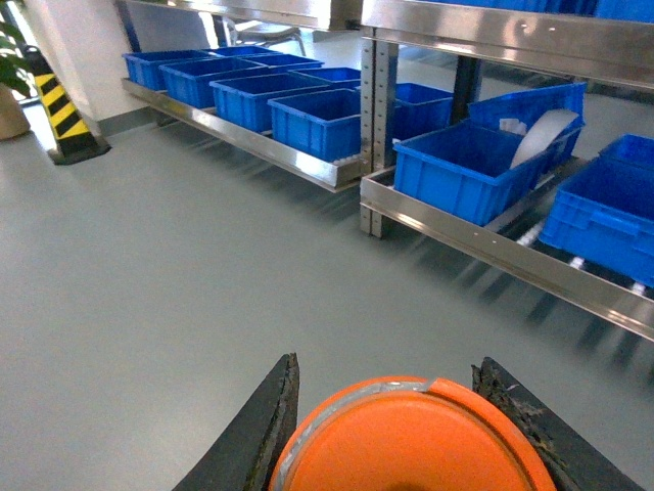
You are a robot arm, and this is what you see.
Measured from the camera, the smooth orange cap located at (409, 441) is 68 millimeters away.
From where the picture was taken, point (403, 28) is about 1066 millimeters away.
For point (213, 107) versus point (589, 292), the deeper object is point (213, 107).
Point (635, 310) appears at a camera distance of 991 millimeters.
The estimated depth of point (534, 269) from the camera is 1132 millimeters.
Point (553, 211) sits 1136 millimeters from the camera.
